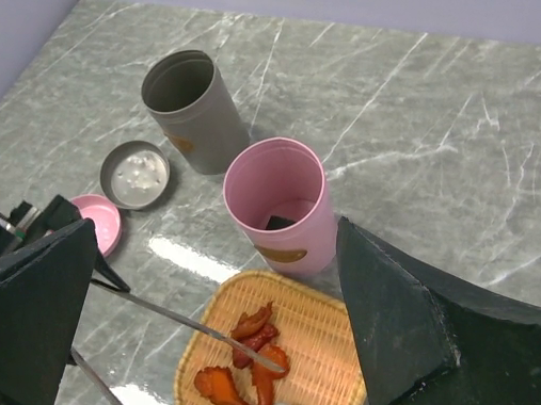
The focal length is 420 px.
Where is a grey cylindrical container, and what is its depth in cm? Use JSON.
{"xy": [184, 93], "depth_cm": 59.8}
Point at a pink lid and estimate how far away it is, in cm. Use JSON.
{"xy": [96, 208], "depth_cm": 65.5}
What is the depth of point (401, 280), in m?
0.09
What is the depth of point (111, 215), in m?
0.64
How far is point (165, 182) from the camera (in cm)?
63.5
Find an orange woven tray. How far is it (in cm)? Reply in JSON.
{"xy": [323, 389], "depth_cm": 44.5}
